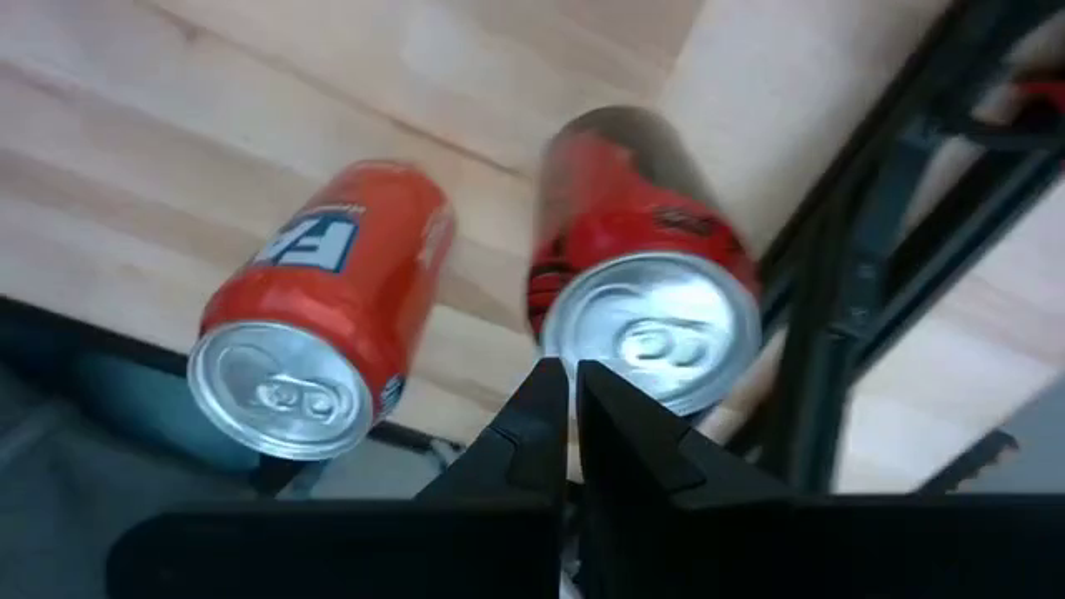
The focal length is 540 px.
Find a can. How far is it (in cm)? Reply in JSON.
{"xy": [312, 325], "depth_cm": 14.9}
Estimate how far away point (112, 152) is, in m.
0.254
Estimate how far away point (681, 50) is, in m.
0.211
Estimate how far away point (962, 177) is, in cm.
22.4
